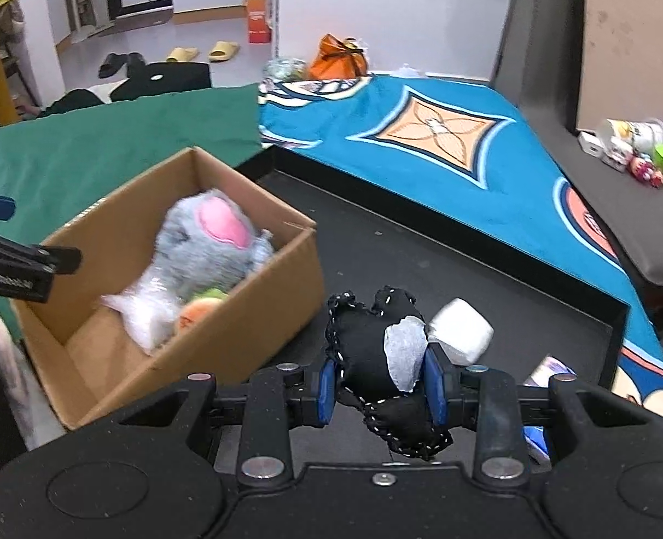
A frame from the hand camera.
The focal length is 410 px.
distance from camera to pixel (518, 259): 33.6cm.
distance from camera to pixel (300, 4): 129.3cm.
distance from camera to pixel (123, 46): 203.9cm.
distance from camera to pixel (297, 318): 28.6cm.
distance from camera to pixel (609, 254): 36.9cm.
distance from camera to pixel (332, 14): 132.4cm.
